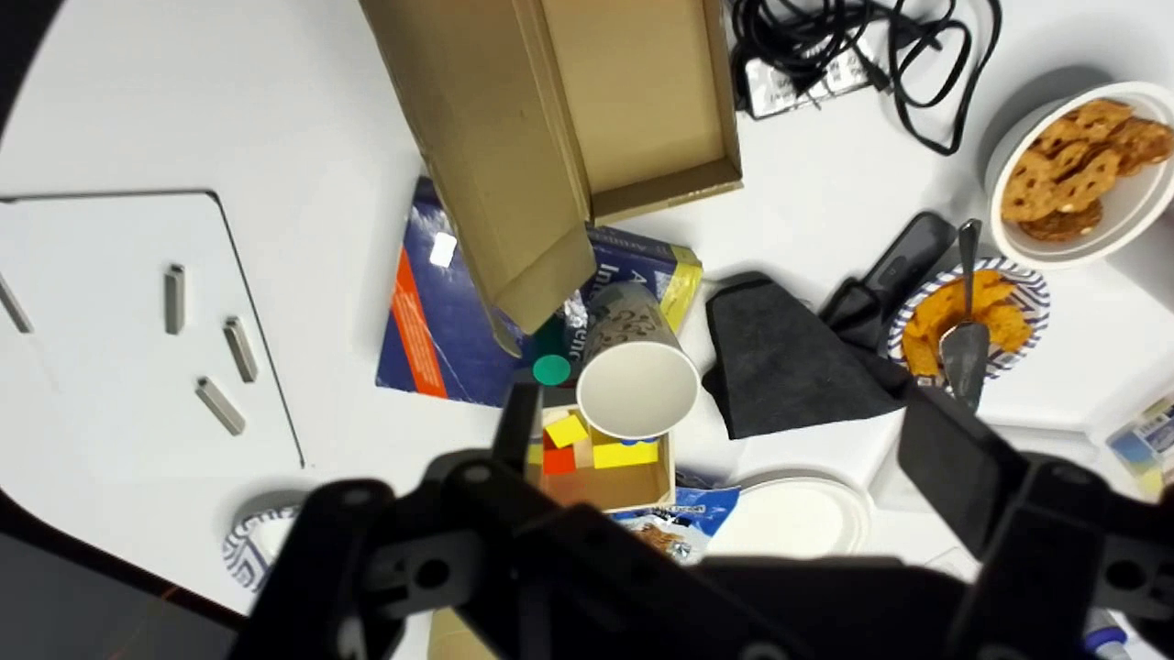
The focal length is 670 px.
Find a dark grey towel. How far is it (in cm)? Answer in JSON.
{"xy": [789, 381], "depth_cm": 61.5}
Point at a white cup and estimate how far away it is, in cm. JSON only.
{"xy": [637, 388], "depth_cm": 48.2}
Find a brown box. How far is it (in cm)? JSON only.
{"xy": [564, 93], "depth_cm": 50.5}
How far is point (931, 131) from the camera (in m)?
0.546
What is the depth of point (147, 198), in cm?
53.0
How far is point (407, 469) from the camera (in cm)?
70.9
